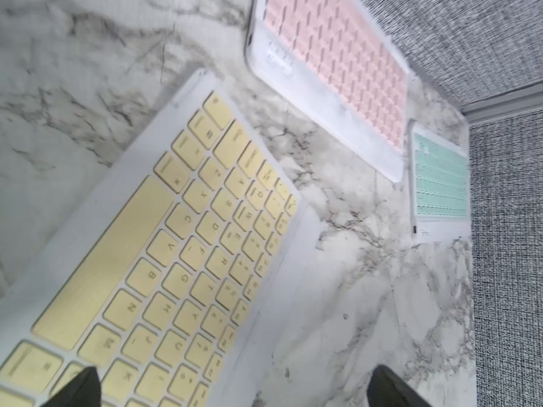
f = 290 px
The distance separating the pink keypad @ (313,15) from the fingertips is 27.4cm.
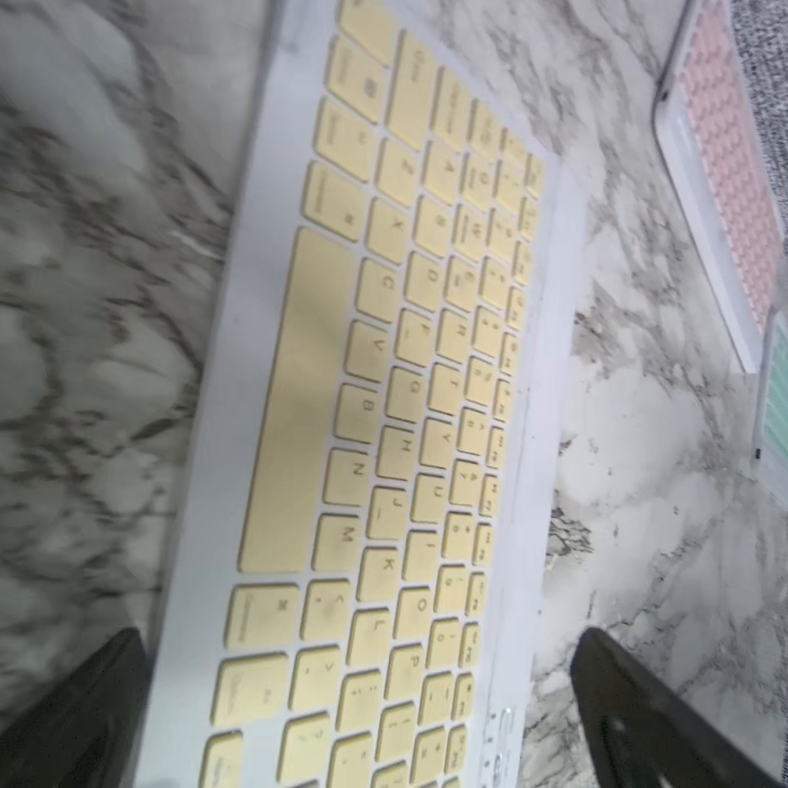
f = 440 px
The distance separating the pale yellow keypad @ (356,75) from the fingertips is 12.6cm.
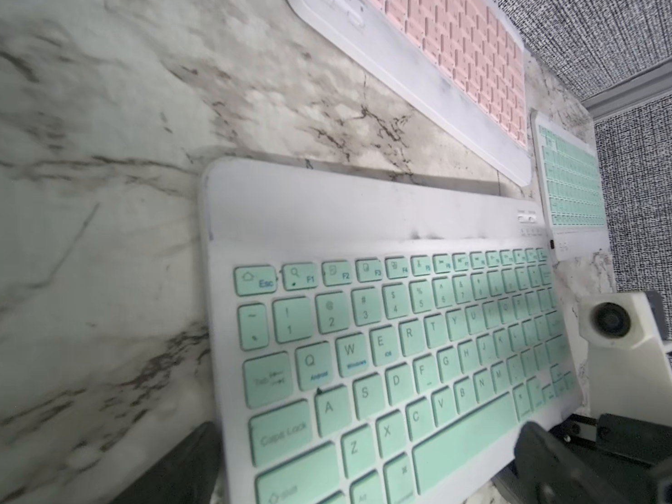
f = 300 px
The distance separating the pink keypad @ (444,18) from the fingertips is 23.8cm.
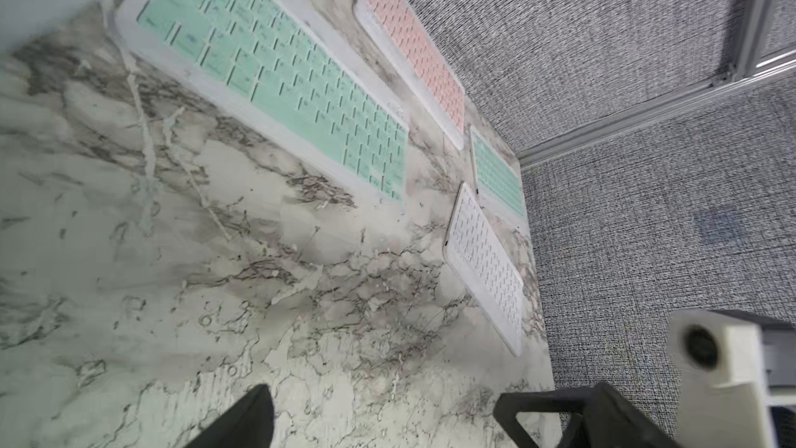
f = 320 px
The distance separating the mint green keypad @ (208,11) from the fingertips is 26.9cm.
